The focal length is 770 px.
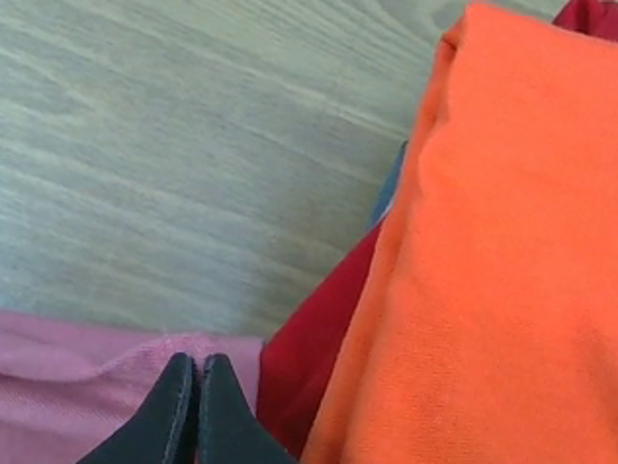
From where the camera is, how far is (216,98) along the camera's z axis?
25.4cm

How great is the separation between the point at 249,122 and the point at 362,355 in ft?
0.43

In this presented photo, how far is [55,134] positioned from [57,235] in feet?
0.11

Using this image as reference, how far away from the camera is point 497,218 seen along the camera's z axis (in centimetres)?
14.5

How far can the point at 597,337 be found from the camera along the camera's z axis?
13.7cm

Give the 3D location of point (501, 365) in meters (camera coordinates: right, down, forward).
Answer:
(0.033, 0.023, 0.134)

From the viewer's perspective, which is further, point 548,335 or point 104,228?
point 104,228

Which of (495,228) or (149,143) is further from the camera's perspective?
(149,143)

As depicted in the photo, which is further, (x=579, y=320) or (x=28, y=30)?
(x=28, y=30)

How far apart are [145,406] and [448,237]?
0.06 meters

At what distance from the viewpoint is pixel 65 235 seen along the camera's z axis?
0.24 meters

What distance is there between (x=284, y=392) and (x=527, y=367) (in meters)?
0.07

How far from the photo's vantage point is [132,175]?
0.24m

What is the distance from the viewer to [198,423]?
0.11 meters

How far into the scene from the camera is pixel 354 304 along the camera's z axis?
176 millimetres

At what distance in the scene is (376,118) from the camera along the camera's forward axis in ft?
0.87

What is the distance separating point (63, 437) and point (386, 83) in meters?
0.16

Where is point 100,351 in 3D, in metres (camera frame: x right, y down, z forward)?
(-0.060, 0.035, 0.216)

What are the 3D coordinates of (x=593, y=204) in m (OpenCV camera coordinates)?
(0.052, -0.005, 0.147)

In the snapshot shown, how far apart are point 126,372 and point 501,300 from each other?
11.6cm

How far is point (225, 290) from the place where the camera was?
9.62 inches
